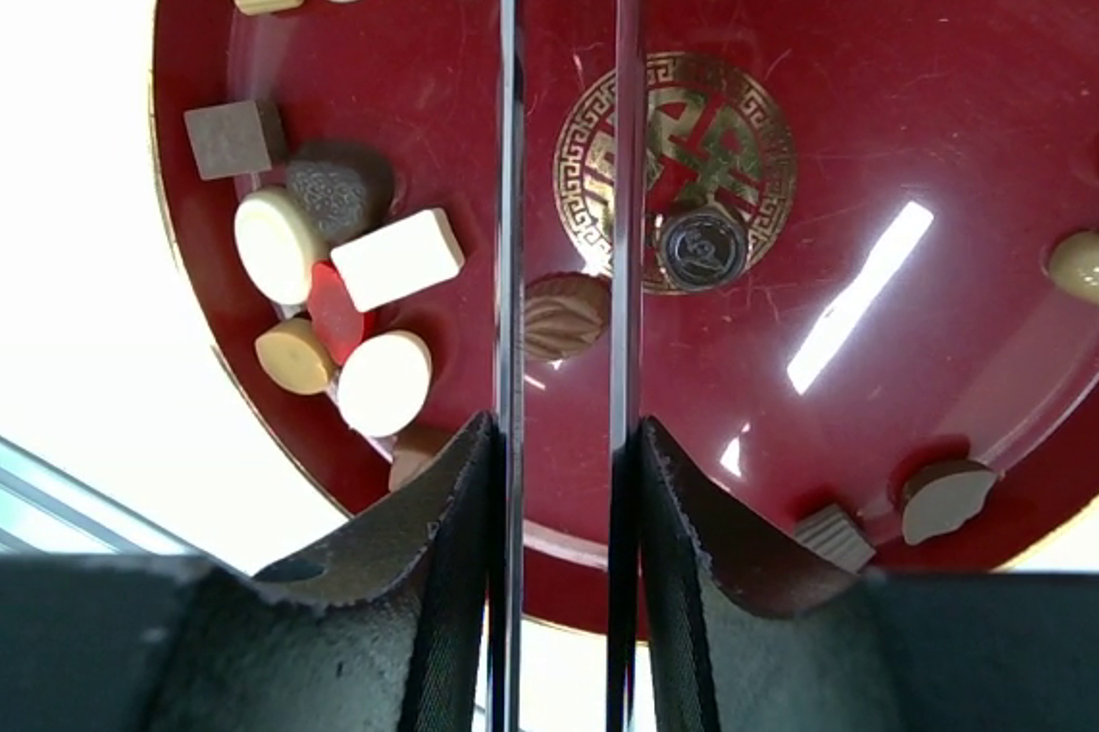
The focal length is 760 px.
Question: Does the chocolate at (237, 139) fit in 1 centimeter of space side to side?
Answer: no

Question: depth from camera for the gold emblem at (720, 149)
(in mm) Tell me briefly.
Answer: Relative to the camera, the gold emblem at (720, 149) sits at a depth of 215 millimeters.

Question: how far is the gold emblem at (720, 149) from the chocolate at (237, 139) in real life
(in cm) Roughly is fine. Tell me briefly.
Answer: The chocolate at (237, 139) and the gold emblem at (720, 149) are 14 centimeters apart.

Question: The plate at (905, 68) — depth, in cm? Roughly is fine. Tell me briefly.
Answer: Along the camera's viewing axis, the plate at (905, 68) is 20 centimeters out.

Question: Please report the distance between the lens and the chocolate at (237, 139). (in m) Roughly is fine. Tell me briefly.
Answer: From the lens, the chocolate at (237, 139) is about 0.22 meters away.

